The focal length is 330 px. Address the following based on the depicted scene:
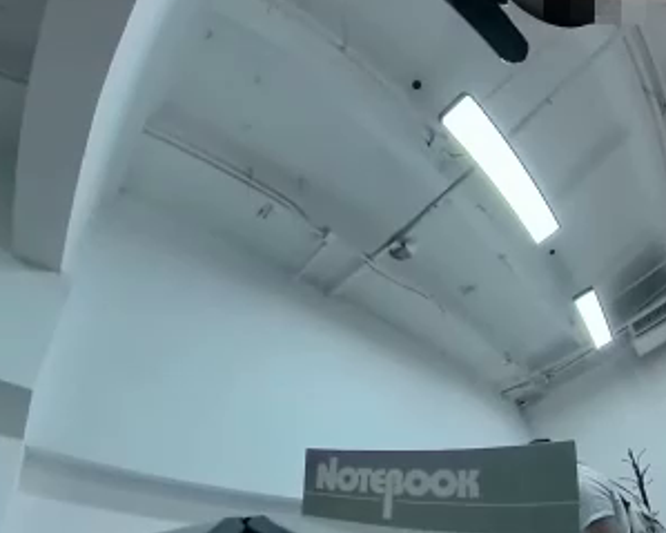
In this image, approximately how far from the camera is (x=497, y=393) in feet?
14.276

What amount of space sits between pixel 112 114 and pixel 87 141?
0.241m

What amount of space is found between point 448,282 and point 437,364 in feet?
2.918

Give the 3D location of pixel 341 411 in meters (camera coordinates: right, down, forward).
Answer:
(0.085, 0.882, 1.982)

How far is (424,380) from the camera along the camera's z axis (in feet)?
9.908

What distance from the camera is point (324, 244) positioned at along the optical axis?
240.2cm

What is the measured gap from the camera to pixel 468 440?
2.965m

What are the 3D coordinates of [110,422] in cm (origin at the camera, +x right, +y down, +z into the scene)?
(-83.8, 57.7, 99.4)

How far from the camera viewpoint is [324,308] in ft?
8.487

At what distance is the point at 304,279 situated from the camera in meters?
2.654

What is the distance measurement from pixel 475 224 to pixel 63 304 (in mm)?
2781

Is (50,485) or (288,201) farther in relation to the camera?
(288,201)

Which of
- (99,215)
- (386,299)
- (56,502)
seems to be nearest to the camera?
(56,502)

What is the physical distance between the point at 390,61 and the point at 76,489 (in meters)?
2.768

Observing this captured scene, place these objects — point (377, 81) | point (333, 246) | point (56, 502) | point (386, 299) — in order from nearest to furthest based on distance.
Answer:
point (56, 502) < point (377, 81) < point (333, 246) < point (386, 299)

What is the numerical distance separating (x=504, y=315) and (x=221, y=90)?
130.91 inches

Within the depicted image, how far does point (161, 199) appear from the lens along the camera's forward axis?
6.728ft

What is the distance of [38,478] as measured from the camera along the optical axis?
0.758 metres

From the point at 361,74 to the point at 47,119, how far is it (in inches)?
66.90

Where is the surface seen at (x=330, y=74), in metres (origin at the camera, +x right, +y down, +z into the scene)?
(0.029, -1.119, 1.968)

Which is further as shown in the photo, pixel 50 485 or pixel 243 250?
pixel 243 250

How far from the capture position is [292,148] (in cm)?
222.4
